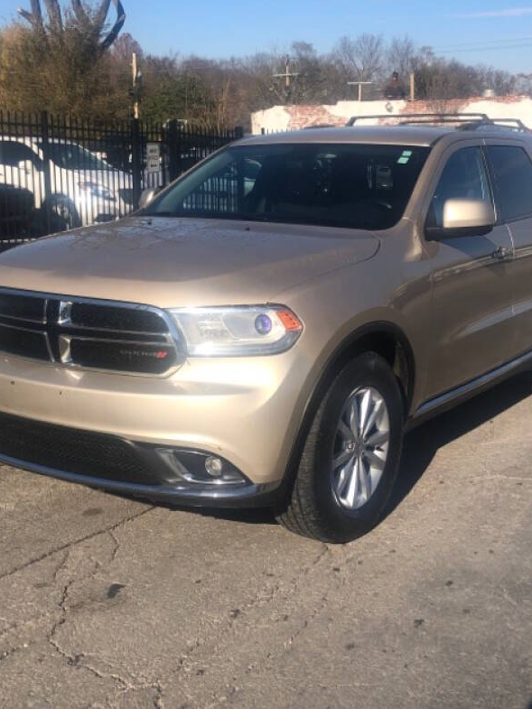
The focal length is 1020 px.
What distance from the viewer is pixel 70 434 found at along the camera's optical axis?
4.20m

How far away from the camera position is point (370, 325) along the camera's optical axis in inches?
176

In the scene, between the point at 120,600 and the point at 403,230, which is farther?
the point at 403,230

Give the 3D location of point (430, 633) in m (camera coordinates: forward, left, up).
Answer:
(3.88, -0.62, -1.05)

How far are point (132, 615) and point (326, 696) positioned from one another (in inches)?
35.9

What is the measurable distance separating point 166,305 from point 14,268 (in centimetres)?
90

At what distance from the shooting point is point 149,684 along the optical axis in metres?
3.50

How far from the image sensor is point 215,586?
4.22 m

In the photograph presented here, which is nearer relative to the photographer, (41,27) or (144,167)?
(144,167)

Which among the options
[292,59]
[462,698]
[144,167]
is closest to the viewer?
[462,698]

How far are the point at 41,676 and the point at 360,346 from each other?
1919mm

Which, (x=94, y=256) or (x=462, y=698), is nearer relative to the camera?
(x=462, y=698)

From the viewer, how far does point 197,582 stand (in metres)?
4.27

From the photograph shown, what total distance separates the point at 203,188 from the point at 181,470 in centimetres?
232

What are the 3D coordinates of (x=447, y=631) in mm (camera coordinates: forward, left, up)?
(3895, -690, -1051)

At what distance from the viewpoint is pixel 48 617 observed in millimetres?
3961

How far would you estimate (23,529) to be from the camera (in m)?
4.79

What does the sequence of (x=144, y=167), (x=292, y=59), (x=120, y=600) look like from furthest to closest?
(x=292, y=59) → (x=144, y=167) → (x=120, y=600)

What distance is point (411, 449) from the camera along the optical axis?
614 centimetres

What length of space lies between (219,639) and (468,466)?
2469 mm

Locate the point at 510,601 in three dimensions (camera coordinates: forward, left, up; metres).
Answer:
(4.16, -0.99, -1.00)

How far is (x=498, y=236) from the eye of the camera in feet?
19.4

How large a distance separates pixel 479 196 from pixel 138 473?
2879mm
